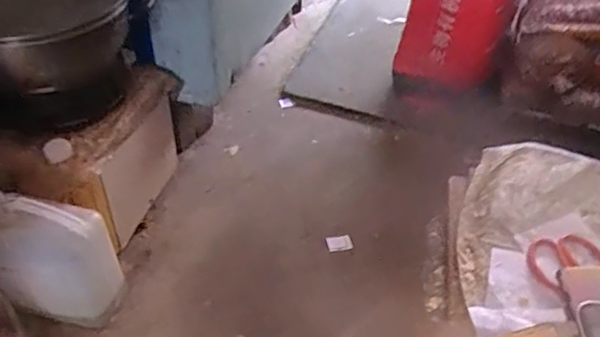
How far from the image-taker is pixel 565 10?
4.451 ft

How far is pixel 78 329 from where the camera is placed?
109.6cm

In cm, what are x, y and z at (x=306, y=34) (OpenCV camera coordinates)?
(2.7, -47.2, 205.8)

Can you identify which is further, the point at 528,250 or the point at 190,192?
the point at 190,192

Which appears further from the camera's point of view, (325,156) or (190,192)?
(325,156)

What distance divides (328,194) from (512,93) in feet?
1.853

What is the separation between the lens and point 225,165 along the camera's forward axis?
4.727 ft

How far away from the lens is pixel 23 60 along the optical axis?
0.950 meters

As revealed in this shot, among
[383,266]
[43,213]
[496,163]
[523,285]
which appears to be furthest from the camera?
[383,266]

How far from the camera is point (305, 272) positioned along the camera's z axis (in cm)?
126.8

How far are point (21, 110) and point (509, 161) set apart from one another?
828 millimetres

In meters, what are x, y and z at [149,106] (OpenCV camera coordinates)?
(-0.310, -0.127, 1.219)

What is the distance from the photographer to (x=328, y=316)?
1188 millimetres

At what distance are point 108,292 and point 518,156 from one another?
746 mm

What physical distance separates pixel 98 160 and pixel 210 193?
33.7cm

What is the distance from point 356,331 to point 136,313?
1.456 ft

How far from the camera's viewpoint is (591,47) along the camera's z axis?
4.516ft

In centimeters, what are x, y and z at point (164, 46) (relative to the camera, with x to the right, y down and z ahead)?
(-26.8, -24.1, 117.4)

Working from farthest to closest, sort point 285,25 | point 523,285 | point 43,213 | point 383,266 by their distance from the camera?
point 285,25
point 383,266
point 43,213
point 523,285

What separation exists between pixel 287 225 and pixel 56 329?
0.520m

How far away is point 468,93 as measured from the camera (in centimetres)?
159.9

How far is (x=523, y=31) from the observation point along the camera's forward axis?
1.432 m

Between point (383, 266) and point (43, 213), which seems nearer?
point (43, 213)
